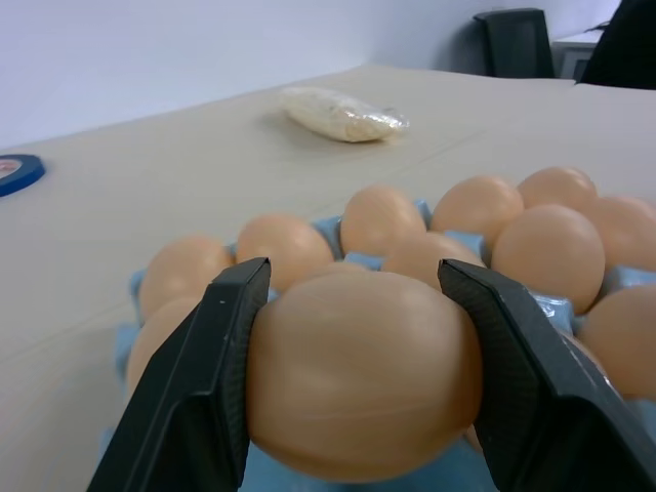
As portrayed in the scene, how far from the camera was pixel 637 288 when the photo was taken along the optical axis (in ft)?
0.426

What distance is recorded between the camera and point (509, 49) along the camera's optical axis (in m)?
0.963

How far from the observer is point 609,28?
0.828 metres

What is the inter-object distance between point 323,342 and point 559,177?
0.171 m

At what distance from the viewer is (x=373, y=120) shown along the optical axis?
38.9 cm

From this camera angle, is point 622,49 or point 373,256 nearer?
point 373,256

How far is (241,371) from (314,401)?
0.014 metres

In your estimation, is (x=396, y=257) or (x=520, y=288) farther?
(x=396, y=257)

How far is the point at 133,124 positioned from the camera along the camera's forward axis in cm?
54.8

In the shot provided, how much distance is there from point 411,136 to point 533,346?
15.85 inches

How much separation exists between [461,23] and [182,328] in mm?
1031

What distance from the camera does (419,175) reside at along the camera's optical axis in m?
0.345

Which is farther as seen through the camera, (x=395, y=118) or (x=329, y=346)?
(x=395, y=118)

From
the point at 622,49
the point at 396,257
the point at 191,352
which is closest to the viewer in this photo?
the point at 191,352

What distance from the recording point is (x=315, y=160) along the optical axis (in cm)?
39.1

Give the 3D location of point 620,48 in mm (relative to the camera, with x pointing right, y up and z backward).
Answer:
(610, 413, -818)

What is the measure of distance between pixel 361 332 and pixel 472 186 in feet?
0.437

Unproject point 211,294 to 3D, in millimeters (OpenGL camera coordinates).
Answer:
(-22, -9, -76)

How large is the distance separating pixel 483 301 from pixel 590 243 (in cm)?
10.1

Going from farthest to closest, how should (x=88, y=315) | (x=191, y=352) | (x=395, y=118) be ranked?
(x=395, y=118) > (x=88, y=315) > (x=191, y=352)

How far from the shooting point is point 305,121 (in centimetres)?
43.5

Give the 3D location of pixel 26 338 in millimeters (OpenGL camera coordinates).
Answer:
(-148, -45, -197)

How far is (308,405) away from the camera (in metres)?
0.068
